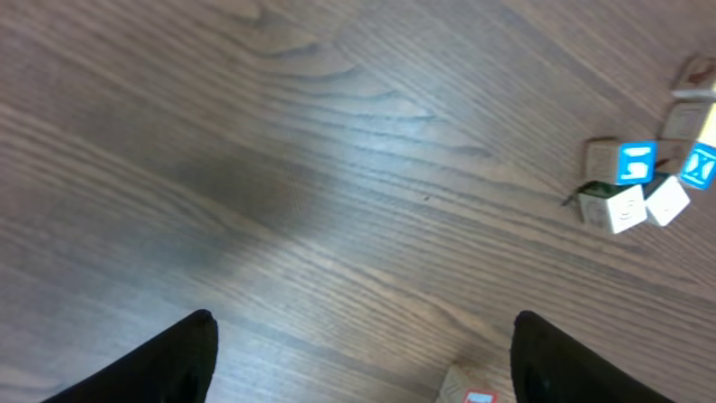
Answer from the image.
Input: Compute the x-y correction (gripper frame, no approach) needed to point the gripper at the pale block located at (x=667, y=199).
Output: right 9.3 inches, then down 1.9 inches
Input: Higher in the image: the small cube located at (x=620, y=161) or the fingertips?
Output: the small cube located at (x=620, y=161)
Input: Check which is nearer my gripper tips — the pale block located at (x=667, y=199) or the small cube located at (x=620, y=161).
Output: the small cube
